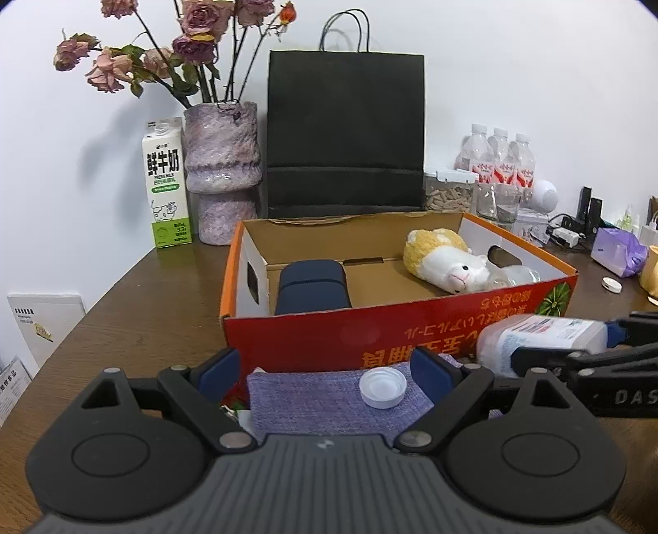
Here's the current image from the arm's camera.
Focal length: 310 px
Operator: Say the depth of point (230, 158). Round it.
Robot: 44 centimetres
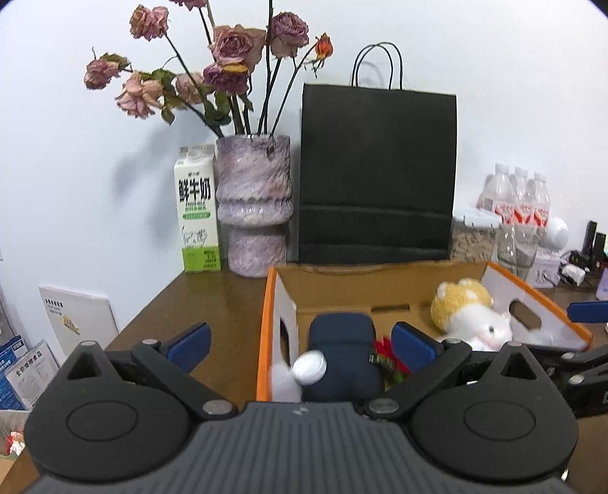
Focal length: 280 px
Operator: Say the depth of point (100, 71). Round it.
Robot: 30 centimetres
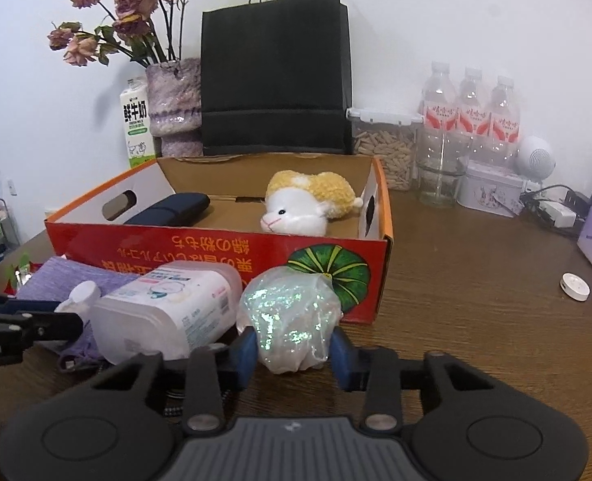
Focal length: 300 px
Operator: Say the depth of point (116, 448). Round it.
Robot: 4 centimetres
